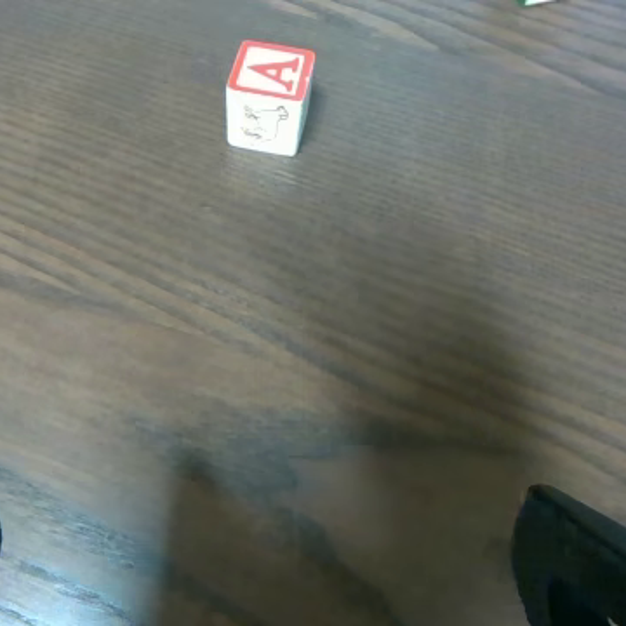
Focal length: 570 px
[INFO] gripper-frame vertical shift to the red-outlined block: up: 6.1 centimeters
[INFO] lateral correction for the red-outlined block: right: 0.9 centimeters
